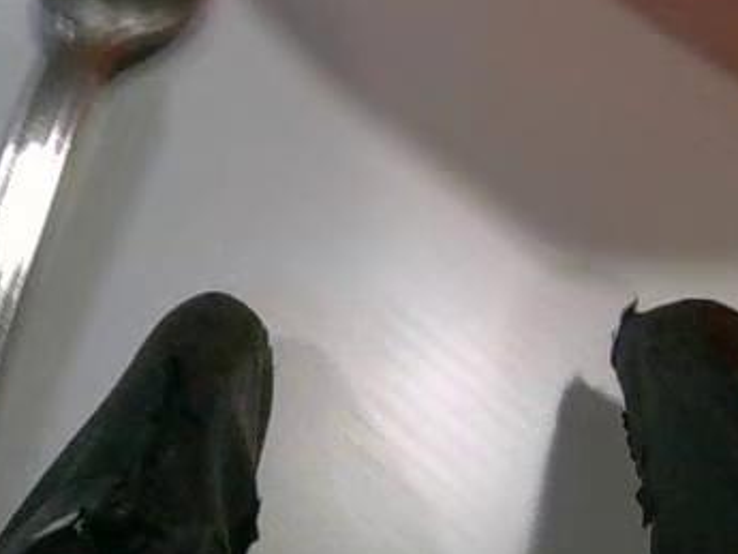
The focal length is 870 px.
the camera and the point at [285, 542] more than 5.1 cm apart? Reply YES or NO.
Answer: YES.
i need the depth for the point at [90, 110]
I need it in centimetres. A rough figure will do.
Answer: 12 cm.
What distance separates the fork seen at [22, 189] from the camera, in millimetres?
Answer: 111 mm.
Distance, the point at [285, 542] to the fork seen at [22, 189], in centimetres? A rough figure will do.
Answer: 6 cm.
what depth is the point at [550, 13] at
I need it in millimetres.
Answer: 142 mm.
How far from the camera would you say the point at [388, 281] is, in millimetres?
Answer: 116 mm.
